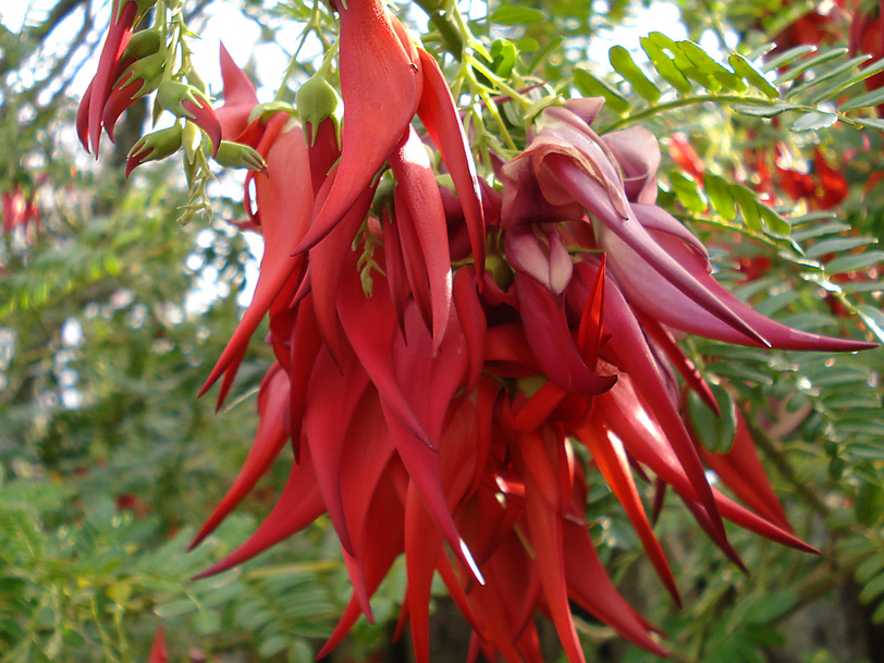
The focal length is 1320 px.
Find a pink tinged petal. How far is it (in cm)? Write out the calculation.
Position in the image: (277, 231)
Endpoints: (203, 394), (296, 131)
Apparent size = sqrt((296 - 203)^2 + (394 - 131)^2) = 279 px
Real size: about 5.9 cm
Depth = focal length * real size / apparent size = 1320 * 5.9 / 279 = 27.9 cm
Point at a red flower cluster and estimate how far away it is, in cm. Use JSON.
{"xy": [480, 352], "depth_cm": 27.5}
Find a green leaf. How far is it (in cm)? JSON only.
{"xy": [881, 94], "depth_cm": 33.0}
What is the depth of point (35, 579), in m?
0.44
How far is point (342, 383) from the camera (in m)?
0.28
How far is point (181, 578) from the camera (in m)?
0.46
